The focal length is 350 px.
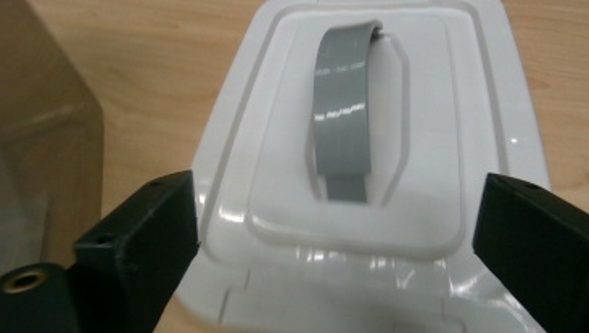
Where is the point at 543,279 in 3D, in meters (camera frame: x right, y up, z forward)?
(0.050, -0.023, 0.069)

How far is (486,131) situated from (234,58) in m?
0.17

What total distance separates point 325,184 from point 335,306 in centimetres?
5.4

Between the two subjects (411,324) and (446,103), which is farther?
(446,103)

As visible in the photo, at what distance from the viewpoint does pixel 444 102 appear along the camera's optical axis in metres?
0.20

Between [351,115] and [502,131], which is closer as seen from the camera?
[351,115]

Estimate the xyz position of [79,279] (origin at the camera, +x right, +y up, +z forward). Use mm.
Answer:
(-37, -20, 61)

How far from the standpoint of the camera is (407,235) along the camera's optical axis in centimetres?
15.7

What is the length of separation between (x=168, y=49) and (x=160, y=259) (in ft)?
0.78

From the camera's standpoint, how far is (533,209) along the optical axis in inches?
2.80

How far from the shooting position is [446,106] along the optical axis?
19.6cm

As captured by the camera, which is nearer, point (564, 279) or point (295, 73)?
point (564, 279)

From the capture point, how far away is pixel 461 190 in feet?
0.55

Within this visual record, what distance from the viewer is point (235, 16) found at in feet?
0.92

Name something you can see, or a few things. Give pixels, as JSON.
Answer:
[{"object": "white lid", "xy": [370, 182]}]

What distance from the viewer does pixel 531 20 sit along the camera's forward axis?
22.6cm

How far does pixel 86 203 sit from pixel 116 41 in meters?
0.16

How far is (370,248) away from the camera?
0.514ft
